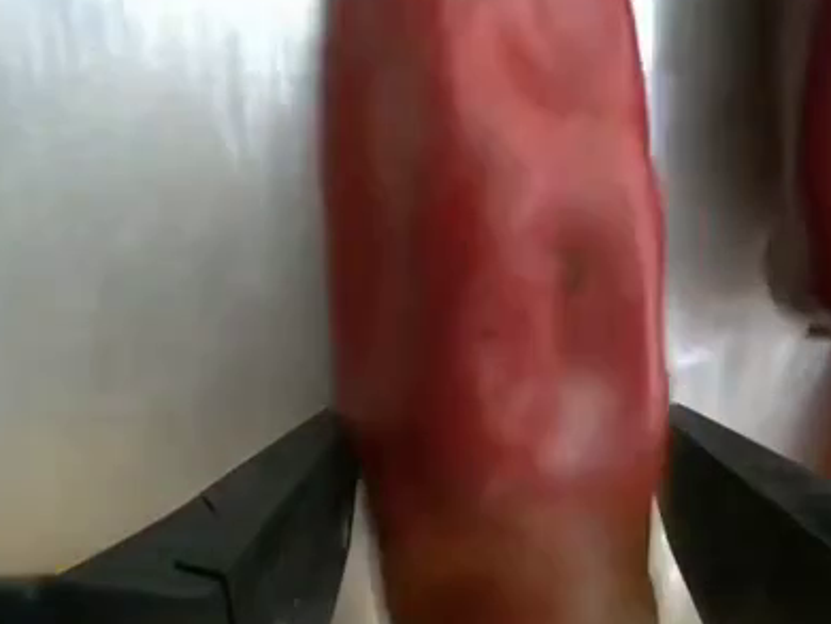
<question>left/right + up/down from the gripper axis to the vegetable at (495, 218)
Roughly is fine.</question>
<answer>left by 0 cm, up by 4 cm</answer>
<question>How far does the camera sit from the vegetable at (495, 218)? Roughly is fine.</question>
<answer>8 cm</answer>
